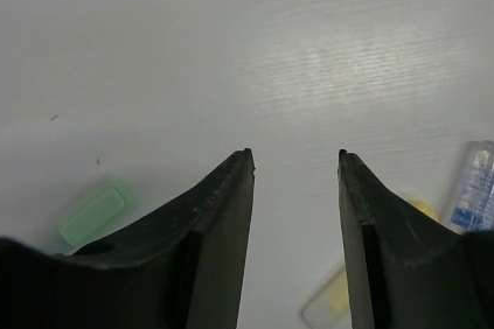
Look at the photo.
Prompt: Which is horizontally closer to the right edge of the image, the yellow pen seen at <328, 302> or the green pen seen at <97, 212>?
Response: the yellow pen

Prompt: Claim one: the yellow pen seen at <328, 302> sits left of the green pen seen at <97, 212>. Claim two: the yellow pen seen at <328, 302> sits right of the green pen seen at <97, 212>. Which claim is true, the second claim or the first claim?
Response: the second claim

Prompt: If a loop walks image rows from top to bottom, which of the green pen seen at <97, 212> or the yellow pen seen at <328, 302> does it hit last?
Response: the yellow pen

